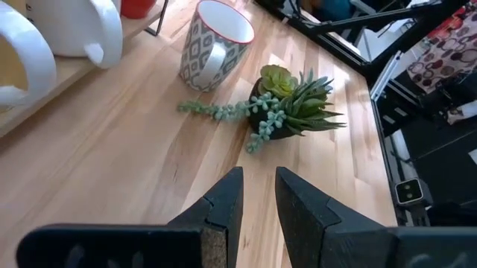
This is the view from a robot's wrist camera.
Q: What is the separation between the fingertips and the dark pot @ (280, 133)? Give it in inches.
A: 9.4 inches away.
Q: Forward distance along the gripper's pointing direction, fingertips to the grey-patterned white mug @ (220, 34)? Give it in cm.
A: About 21.1 centimeters.
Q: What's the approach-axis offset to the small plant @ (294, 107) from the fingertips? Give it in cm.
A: 20.7 centimeters or so.
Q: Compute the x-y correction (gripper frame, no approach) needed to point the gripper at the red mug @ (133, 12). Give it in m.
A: Move the gripper 0.151 meters left and 0.101 meters up.
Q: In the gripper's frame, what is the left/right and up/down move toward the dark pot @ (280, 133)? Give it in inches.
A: You'd move 1.8 inches right and 2.3 inches down.
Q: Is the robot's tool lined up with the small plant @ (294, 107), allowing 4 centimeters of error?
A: no
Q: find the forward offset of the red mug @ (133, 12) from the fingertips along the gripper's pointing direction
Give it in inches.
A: About 9.9 inches, forward only.
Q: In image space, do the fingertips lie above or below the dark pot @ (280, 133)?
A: In the frame, the fingertips are below the dark pot @ (280, 133).
